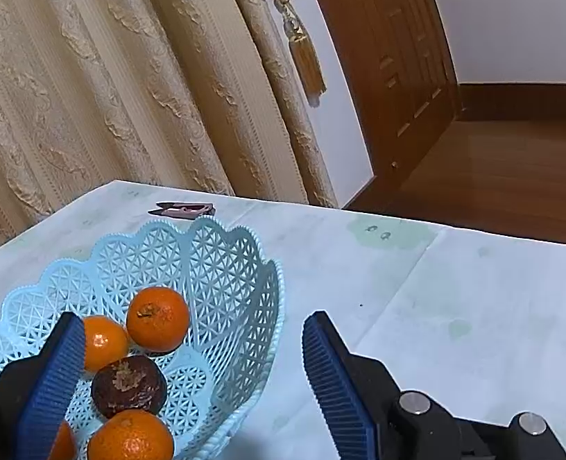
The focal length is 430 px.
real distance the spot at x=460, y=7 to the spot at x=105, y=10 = 188.5 cm
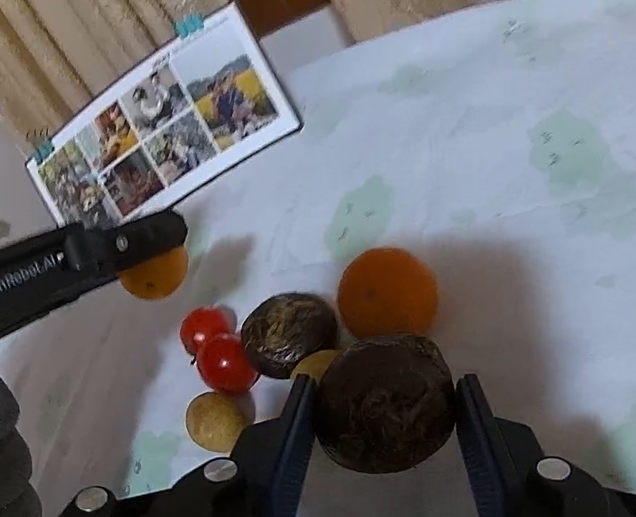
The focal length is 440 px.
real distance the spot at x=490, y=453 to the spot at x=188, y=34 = 41.5 cm
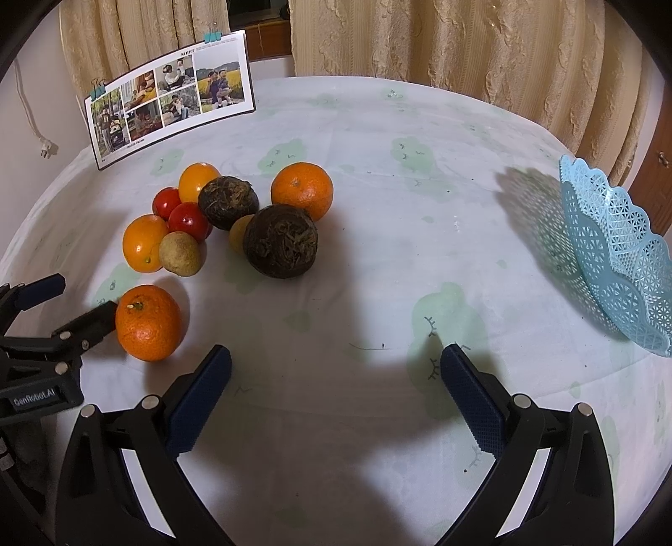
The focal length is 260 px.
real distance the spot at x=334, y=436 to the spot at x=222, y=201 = 13.8 cm
